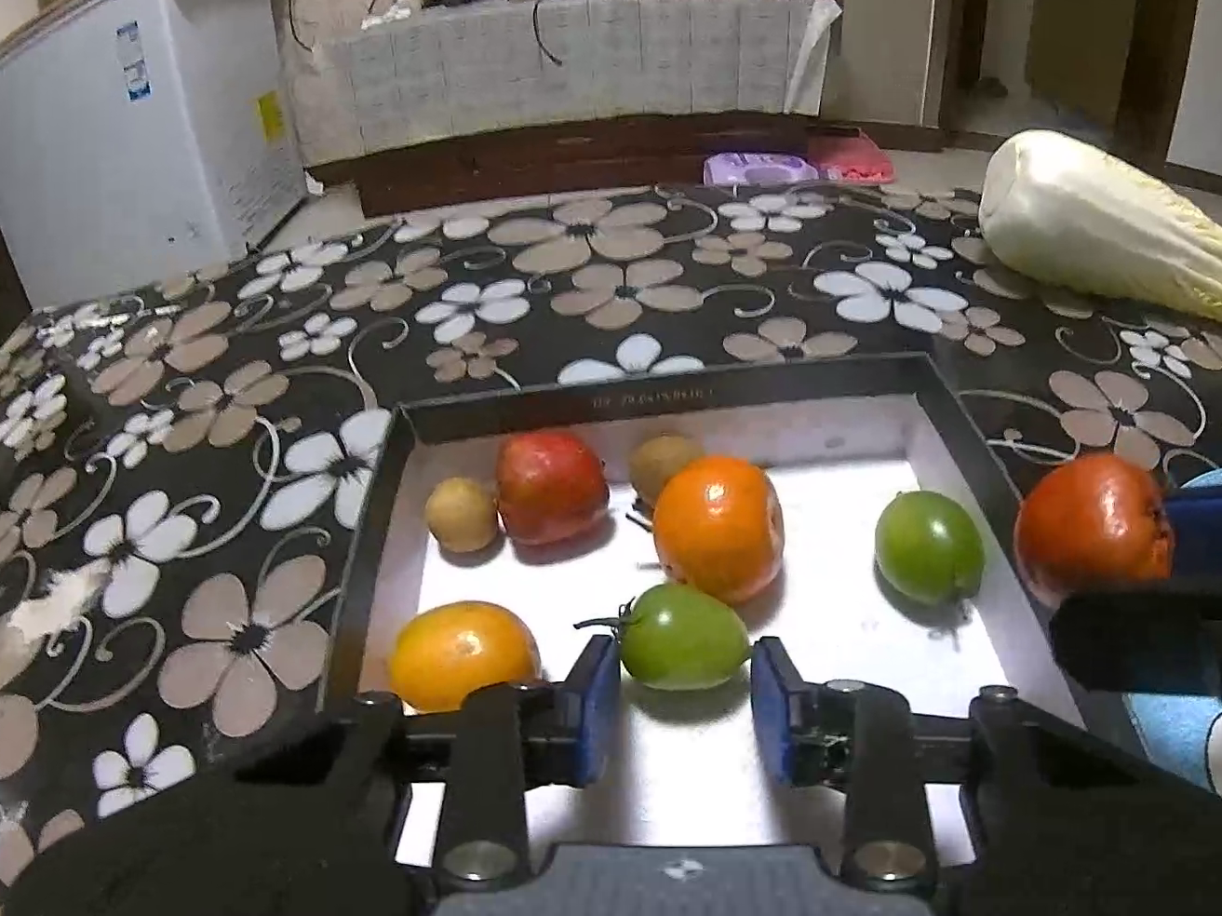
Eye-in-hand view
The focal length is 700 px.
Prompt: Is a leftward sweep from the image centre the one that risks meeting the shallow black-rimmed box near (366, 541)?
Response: yes

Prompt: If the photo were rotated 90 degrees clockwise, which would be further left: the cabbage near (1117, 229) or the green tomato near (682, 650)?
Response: the green tomato

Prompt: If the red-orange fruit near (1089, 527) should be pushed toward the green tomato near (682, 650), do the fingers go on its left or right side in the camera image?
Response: right

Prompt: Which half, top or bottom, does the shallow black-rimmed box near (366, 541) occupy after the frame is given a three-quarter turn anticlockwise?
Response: top

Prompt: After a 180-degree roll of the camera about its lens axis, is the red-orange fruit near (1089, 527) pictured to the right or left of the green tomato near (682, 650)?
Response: left

